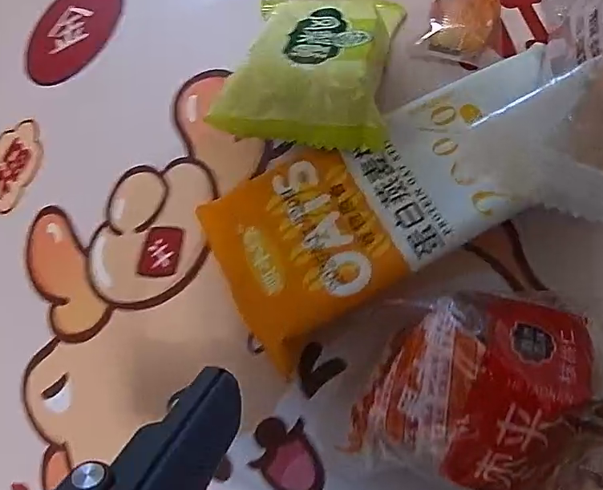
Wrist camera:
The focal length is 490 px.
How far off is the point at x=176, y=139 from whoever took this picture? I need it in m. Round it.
That's 0.16 meters.
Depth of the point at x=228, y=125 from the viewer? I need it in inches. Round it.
It's 5 inches away.
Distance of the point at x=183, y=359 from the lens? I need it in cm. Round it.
14 centimeters.
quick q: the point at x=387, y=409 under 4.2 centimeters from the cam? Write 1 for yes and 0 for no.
0
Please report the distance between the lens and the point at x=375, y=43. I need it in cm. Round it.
That's 13 centimeters.
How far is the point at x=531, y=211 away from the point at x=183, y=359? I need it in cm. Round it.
The distance is about 11 centimeters.
